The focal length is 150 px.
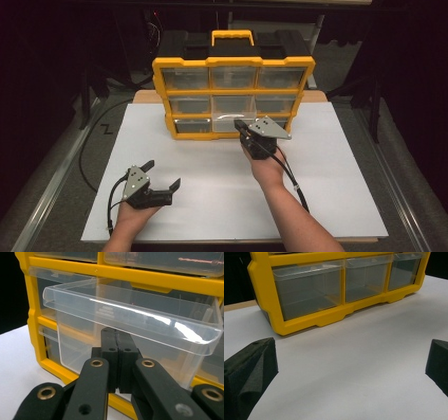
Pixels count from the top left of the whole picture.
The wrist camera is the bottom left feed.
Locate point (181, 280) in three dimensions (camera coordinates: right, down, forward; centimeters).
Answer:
(6.0, -4.8, 13.6)

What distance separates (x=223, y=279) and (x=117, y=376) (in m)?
0.117

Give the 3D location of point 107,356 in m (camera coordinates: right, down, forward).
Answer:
(-0.003, 0.011, 0.083)

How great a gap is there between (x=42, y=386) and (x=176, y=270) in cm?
14.1

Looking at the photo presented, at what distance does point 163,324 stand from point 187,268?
0.273 feet

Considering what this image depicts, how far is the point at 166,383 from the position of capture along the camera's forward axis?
6.2cm

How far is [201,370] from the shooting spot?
16.4 cm

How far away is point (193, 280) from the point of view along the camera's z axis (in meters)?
0.132

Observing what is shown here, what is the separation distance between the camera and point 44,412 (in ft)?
0.158

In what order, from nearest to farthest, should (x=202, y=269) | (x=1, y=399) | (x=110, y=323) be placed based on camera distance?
(x=110, y=323) → (x=202, y=269) → (x=1, y=399)

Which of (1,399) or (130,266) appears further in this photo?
(1,399)

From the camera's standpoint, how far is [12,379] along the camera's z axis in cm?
28.0

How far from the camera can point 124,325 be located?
9.5cm

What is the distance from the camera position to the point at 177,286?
139mm

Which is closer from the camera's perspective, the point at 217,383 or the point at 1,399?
the point at 217,383

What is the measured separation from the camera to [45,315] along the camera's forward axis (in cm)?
25.3

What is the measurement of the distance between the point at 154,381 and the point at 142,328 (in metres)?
0.035
